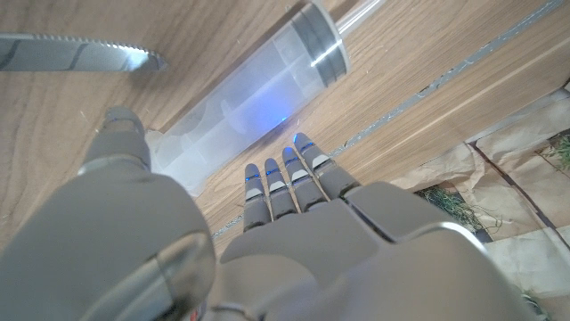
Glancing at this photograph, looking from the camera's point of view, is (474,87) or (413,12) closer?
(413,12)

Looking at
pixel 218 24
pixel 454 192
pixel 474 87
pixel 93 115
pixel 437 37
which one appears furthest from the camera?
pixel 454 192

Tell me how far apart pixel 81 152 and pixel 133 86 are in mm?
83

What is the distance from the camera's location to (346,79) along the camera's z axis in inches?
7.89

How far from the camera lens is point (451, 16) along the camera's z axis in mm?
180

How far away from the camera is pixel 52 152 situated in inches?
6.56

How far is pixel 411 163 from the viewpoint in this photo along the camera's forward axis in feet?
1.413

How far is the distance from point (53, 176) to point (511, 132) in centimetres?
69.5

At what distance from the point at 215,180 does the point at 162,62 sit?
6.06 inches

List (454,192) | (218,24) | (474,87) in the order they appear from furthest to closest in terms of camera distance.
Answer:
(454,192) → (474,87) → (218,24)

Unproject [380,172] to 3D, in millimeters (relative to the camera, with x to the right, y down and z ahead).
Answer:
(211, 14, 420)

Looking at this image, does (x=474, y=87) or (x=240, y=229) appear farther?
(x=240, y=229)

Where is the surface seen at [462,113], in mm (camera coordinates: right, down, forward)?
(300, -78, 328)

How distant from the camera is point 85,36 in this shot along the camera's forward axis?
4.60 inches

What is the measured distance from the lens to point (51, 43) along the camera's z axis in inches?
4.40

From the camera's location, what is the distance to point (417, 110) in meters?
0.280

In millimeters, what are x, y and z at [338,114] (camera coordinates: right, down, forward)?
(70, -55, 238)

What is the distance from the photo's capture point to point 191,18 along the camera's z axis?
12.5cm

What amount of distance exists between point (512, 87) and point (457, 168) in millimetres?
160

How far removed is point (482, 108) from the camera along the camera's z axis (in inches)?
13.11

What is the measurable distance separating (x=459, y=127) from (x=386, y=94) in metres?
0.238

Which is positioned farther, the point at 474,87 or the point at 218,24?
the point at 474,87

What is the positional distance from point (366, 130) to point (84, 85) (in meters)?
0.293
